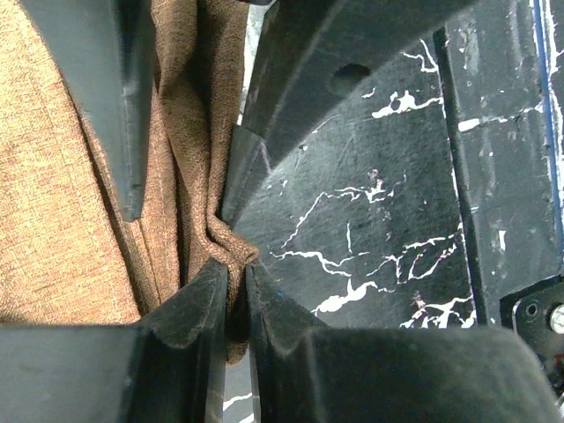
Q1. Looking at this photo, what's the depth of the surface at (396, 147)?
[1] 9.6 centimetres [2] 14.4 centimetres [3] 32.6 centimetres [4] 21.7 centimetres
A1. 4

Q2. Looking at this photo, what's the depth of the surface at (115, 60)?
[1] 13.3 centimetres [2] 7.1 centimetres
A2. 2

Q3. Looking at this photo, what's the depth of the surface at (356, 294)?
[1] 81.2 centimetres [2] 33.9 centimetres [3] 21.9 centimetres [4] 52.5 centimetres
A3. 3

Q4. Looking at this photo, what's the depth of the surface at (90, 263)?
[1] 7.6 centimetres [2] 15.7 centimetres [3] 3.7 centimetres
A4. 2

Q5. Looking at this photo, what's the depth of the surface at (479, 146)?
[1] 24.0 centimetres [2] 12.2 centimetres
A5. 1

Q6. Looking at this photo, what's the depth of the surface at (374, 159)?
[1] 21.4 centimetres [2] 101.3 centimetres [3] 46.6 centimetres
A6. 1

